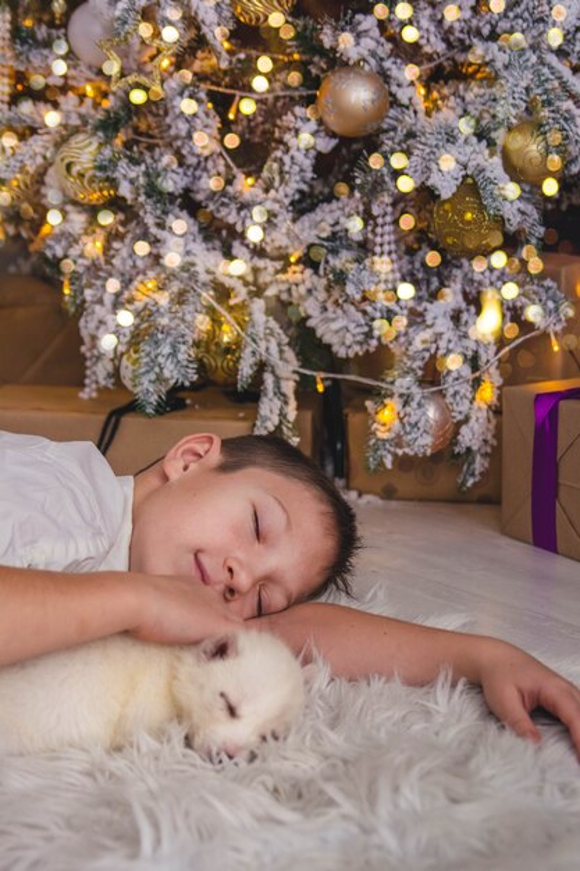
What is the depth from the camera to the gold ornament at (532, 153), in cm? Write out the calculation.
Edge pixels: (516, 123), (557, 178)
Actual size across the view ~ 11.2 cm
Size in the image = sqrt((557 - 516)**2 + (178 - 123)**2) = 69 px
Focal length ~ 980 px
Depth = focal length * actual size / size in the image = 980 * 11.2 / 69 = 159.1 cm
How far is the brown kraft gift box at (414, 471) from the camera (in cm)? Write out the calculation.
Edge pixels: (347, 450), (501, 457)
Actual size across the view ~ 31.0 cm
Size in the image = sqrt((501 - 347)**2 + (457 - 450)**2) = 154 px
Depth = focal length * actual size / size in the image = 980 * 31.0 / 154 = 197.3 cm
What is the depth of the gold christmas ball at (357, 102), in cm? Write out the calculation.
Edge pixels: (316, 102), (389, 102)
Actual size across the view ~ 12.1 cm
Size in the image = 389 - 316 = 73 px
Depth = focal length * actual size / size in the image = 980 * 12.1 / 73 = 162.4 cm
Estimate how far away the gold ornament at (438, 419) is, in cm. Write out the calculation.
Edge pixels: (436, 392), (442, 451)
Actual size across the view ~ 10.6 cm
Size in the image = sqrt((442 - 436)**2 + (451 - 392)**2) = 59 px
Depth = focal length * actual size / size in the image = 980 * 10.6 / 59 = 176.1 cm
